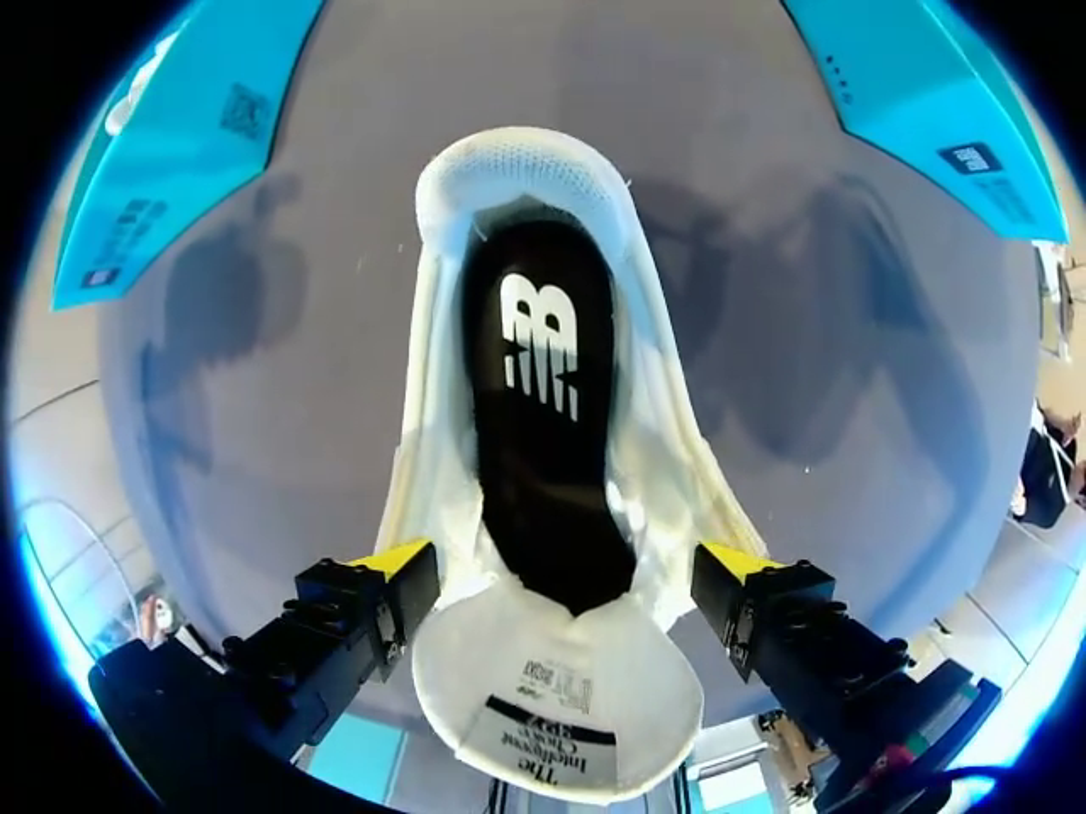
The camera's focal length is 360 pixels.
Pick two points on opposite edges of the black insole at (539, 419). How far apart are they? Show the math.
Physical size ≈ 5.6 cm
Endpoints: (476, 425), (610, 413)
Size in pixels = sqrt((610 - 476)^2 + (425 - 413)^2) = 135 px
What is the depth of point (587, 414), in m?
0.144
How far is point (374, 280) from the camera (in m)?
0.165
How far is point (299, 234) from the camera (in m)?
0.154
